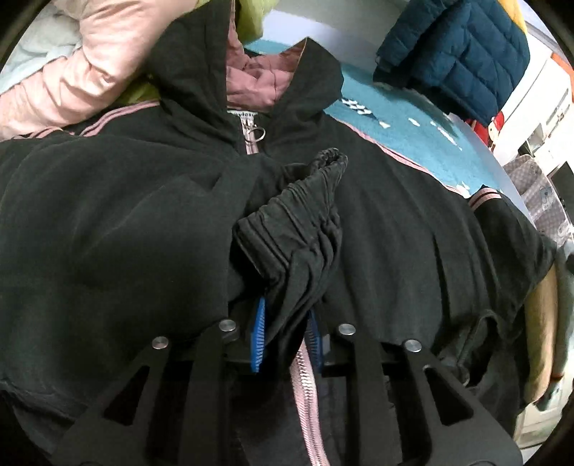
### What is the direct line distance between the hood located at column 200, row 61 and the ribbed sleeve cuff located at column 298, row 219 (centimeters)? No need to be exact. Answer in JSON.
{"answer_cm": 18}

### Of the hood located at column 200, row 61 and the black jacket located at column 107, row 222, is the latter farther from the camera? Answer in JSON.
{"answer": false}

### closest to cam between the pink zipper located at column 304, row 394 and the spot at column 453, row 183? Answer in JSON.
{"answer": "pink zipper located at column 304, row 394"}

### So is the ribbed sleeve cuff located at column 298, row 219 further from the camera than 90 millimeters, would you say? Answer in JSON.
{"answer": true}

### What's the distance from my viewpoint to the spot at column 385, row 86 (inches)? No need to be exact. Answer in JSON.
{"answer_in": 22}

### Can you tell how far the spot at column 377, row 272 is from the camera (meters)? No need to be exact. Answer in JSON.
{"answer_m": 0.14}

